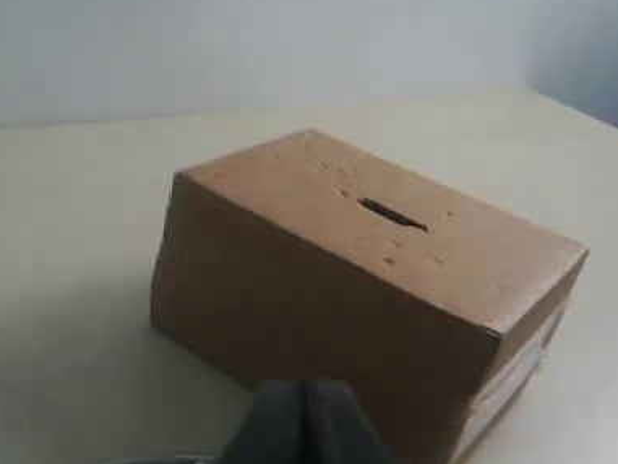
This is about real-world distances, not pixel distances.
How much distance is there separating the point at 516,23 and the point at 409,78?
186 mm

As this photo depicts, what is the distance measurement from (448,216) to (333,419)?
1.177ft

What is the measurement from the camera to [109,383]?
1.418 ft

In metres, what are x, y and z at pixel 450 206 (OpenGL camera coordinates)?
(0.082, 0.015, -0.463)

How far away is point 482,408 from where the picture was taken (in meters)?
0.389

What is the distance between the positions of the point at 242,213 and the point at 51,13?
14.15 inches

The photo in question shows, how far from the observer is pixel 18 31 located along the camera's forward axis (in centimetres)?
66.1

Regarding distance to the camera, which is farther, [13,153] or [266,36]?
[266,36]

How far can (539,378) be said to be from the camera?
20.24 inches

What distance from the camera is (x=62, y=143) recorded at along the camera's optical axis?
0.687 metres

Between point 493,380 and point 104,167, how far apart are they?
40.1 cm

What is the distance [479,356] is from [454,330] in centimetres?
1.5

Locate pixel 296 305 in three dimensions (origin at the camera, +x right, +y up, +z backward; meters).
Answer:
(-0.007, -0.038, -0.409)

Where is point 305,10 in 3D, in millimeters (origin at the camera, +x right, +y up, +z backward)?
(-3, 230, -828)

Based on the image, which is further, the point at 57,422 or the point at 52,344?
the point at 52,344

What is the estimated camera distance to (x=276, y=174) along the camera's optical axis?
45.7 centimetres

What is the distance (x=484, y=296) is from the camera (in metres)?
0.379

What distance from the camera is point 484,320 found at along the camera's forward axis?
0.358 meters

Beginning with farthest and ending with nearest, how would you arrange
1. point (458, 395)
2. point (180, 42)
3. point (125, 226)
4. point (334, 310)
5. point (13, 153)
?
point (180, 42) > point (13, 153) > point (125, 226) > point (334, 310) > point (458, 395)

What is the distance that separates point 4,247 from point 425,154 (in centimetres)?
44.9

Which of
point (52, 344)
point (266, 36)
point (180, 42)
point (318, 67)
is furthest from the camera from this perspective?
point (318, 67)

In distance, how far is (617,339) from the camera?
574mm

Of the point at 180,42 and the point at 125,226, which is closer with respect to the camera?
the point at 125,226
